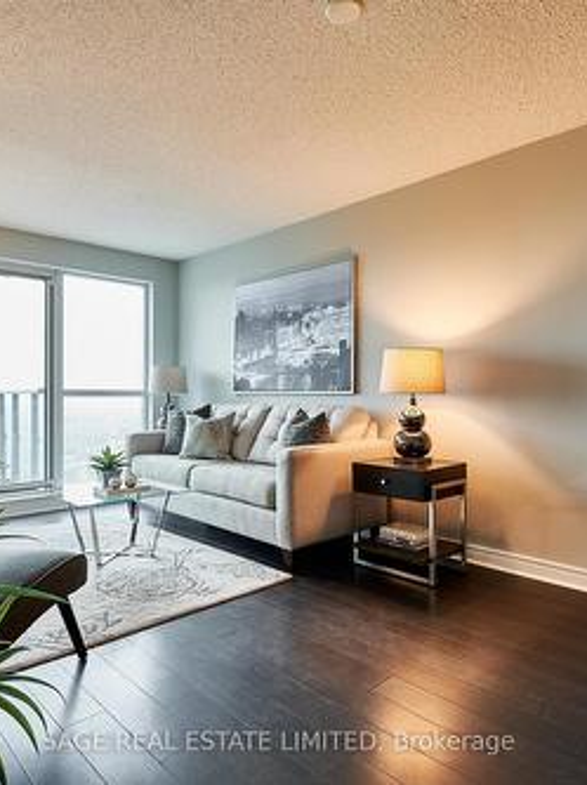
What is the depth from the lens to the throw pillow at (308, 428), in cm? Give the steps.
Edge pixels: (279, 433), (330, 429)
Real span across the view ≈ 34.4 cm
Span in the image = √((330 − 279)² + (433 − 429)²) = 51 px
Focal length ≈ 550 px
Depth = focal length × real span ÷ span in the image = 550 × 34.4 ÷ 51 = 371.0 cm
